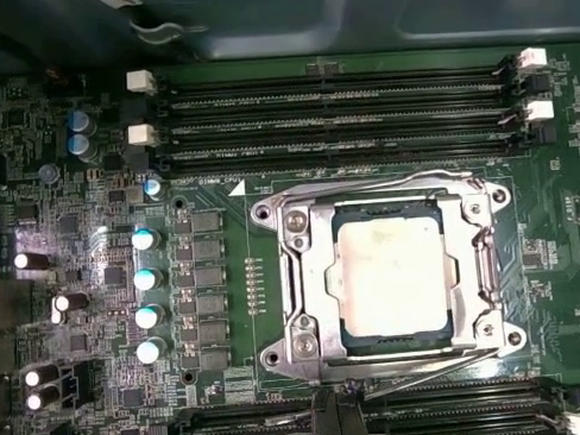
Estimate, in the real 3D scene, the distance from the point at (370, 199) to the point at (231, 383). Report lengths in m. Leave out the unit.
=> 0.089
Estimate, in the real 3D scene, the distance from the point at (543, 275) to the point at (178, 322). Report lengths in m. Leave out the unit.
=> 0.145
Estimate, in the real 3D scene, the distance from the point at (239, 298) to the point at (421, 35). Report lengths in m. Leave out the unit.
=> 0.126
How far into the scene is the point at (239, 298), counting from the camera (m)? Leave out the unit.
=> 0.182
